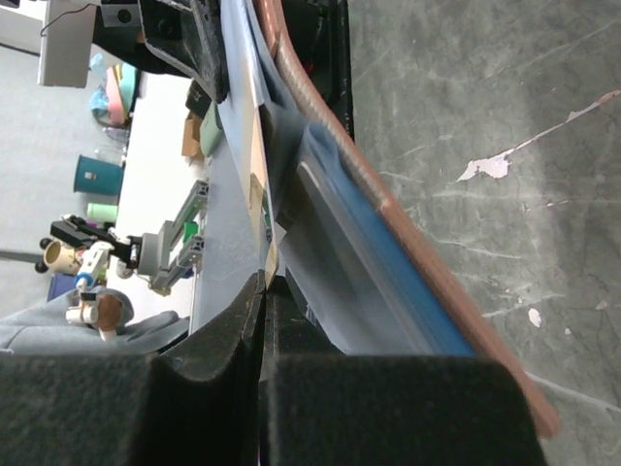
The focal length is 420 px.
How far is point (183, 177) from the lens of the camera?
9.139 ft

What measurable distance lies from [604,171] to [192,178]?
9.181 feet

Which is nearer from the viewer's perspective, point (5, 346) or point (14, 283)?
point (5, 346)

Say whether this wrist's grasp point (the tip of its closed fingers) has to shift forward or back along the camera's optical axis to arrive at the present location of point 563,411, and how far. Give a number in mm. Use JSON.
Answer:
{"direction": "forward", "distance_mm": 30}

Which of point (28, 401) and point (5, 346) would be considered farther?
point (5, 346)

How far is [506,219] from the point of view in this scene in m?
0.218

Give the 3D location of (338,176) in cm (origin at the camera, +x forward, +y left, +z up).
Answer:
(11.0, -0.7, 1.5)

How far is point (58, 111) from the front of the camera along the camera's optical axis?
108.72 inches

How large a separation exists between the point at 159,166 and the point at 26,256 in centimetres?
99.0

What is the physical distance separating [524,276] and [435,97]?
0.445 feet

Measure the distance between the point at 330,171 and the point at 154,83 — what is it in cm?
324.1

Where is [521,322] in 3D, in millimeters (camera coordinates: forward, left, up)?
(201, -97, -42)

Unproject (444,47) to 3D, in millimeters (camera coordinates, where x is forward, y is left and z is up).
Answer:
(281, -88, 122)

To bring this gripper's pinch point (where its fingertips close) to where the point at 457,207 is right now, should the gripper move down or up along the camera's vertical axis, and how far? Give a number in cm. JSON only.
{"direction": "up", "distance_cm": 3.3}

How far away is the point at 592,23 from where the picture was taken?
0.640ft

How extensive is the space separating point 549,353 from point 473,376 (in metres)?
0.183

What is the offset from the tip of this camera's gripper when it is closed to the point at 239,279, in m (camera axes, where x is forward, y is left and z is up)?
(0.426, 0.084, -0.045)

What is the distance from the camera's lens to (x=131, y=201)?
2.613 meters

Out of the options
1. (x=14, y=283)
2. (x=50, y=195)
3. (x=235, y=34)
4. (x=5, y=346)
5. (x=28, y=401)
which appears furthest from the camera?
(x=50, y=195)

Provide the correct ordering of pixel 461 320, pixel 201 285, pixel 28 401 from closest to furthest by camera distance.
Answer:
pixel 28 401 < pixel 461 320 < pixel 201 285

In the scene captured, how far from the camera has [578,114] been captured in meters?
0.193

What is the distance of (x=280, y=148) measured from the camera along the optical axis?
122 millimetres

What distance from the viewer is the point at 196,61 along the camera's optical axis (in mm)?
166

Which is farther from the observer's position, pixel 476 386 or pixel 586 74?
pixel 586 74

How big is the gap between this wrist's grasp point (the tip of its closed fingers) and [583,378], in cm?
13.3

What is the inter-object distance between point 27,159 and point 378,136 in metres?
2.973

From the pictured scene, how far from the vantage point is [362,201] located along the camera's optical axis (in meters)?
0.105
